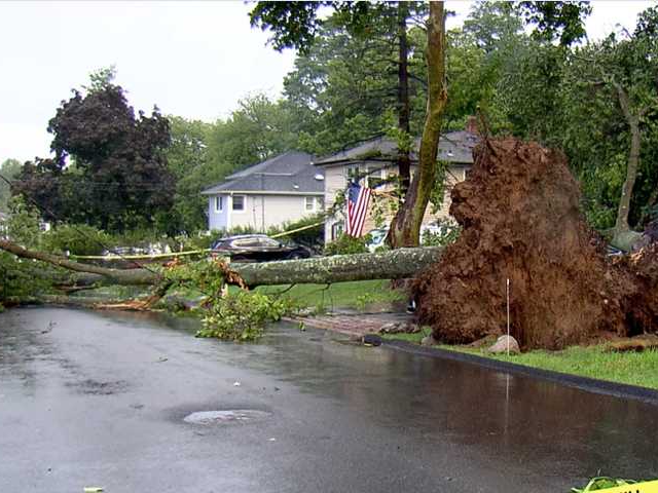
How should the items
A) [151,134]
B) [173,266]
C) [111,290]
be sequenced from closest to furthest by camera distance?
[173,266] < [111,290] < [151,134]

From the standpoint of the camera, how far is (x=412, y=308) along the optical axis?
18.8 meters

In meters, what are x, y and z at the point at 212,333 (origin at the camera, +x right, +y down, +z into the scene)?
(-2.13, 1.59, 16.11)

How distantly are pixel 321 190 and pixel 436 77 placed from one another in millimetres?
38604

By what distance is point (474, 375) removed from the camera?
11539mm

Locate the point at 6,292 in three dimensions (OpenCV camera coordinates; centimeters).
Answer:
(-861, 122, 2360)

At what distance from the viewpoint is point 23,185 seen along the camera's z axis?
54906 millimetres

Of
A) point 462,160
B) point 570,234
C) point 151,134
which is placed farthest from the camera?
point 151,134

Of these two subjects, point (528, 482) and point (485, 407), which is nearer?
point (528, 482)

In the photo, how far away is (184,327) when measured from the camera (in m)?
18.7

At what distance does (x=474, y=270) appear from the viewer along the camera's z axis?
13.6 meters

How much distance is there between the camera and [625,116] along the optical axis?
94.4ft

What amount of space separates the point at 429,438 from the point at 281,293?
9644 mm

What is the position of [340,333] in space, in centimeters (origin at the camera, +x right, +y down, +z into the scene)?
(23, 171, 1734)

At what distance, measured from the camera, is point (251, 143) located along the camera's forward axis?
238 feet

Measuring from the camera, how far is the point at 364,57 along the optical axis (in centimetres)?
3066

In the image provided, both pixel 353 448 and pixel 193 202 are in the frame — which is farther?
pixel 193 202

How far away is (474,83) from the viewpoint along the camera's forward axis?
19289mm

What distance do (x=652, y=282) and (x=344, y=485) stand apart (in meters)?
8.18

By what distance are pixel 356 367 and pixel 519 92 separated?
2120 cm

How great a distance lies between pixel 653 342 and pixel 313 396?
5.18m

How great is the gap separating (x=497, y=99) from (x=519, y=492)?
2601 centimetres

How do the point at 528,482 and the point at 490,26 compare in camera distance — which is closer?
the point at 528,482
